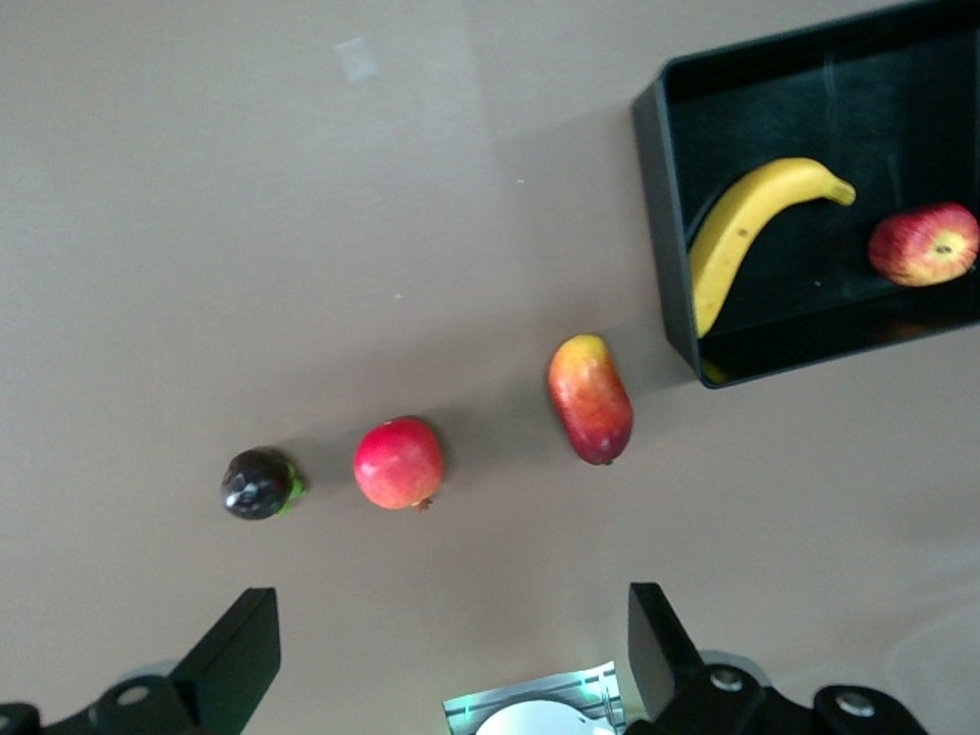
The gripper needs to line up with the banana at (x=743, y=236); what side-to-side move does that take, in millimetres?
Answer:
Right: 218 mm
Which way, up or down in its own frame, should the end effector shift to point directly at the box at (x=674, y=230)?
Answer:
Up
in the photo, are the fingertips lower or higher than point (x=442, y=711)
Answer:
Higher
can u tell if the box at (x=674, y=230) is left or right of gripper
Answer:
Right
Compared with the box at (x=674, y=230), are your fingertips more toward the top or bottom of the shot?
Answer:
Bottom
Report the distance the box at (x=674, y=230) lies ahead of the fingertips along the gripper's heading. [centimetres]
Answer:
28.3 cm
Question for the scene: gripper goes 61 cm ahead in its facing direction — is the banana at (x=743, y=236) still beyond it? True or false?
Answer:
False
